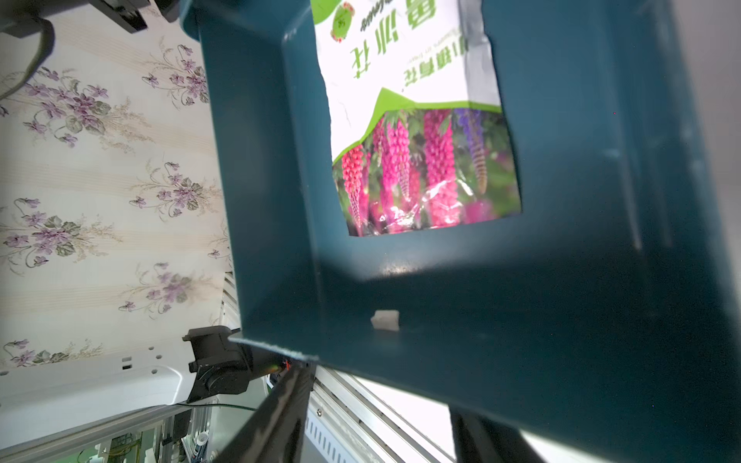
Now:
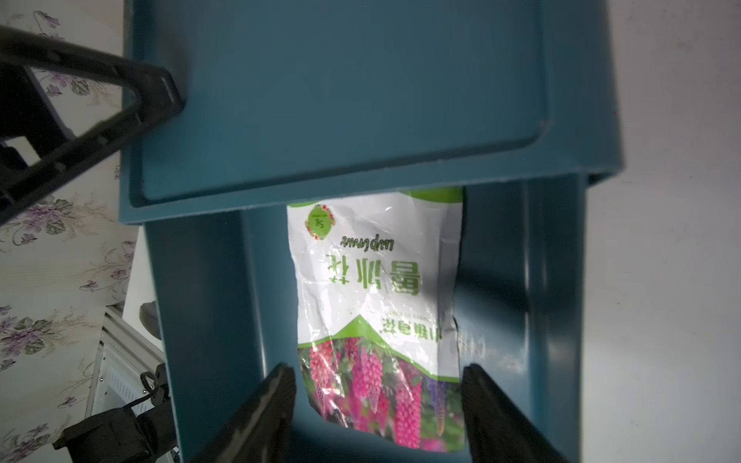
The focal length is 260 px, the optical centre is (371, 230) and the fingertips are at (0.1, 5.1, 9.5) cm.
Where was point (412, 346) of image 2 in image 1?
[436, 83]
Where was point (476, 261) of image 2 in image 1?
out of view
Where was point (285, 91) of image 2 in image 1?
out of view
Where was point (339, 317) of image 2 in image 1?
[366, 114]
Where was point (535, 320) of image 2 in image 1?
out of view
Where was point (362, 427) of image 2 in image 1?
[397, 228]
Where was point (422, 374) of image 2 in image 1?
[451, 110]
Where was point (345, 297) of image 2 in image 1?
[369, 82]
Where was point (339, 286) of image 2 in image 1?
[363, 77]
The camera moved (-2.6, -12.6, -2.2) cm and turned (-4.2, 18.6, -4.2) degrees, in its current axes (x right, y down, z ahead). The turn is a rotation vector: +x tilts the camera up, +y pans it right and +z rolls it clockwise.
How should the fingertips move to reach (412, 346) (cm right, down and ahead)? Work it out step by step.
In image 1: (436, 83)
Lens distortion: small
Without the rotation = (436, 83) rotated by (4.2, -18.6, 4.2) degrees = (363, 65)
Shift in y = 65 − 346 = -281 px
Pixels from centre = 65 − 230 = -165 px
Depth = (focal length × move down − pixels from centre × move ahead) / shift = (260 × (-12.6) − (-165) × (-2.2)) / (-281) = (-3276 − 363) / (-281) = -3639 / (-281) = 13.0 cm
Right of the camera ≈ 2.0 cm
Down from the camera ≈ 5.4 cm
Offset = (right, down, depth) − fingertips = (2.0, 5.4, 13.0) − (0.1, 5.1, 9.5) = (1.9, 0.3, 3.5) cm
Would the fingertips close on that exact spot? no
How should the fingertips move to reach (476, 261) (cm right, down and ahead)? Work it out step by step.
In image 1: out of view, so can't triangulate
Depth by eye ≈ 12.8 cm
Right of the camera = (x − centre x) × depth / focal length = (476 − 371) × 12.8 / 260 = 5.2 cm
Down from the camera = (y − centre y) × depth / focal length = (261 − 230) × 12.8 / 260 = 1.5 cm
Offset = (right, down, depth) − fingertips = (5.2, 1.5, 12.8) − (0.1, 5.1, 9.5) = (5.1, -3.6, 3.3) cm
Would the fingertips close on that exact spot? no
